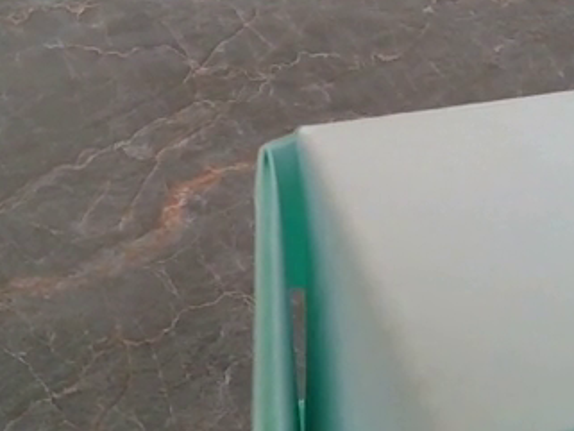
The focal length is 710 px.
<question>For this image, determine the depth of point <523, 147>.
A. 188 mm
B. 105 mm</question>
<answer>B</answer>
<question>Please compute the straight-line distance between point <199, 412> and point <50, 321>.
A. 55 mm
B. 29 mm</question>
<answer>A</answer>
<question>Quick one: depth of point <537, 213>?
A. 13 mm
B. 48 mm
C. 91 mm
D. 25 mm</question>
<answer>C</answer>
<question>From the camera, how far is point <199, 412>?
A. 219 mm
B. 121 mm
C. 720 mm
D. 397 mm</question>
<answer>A</answer>
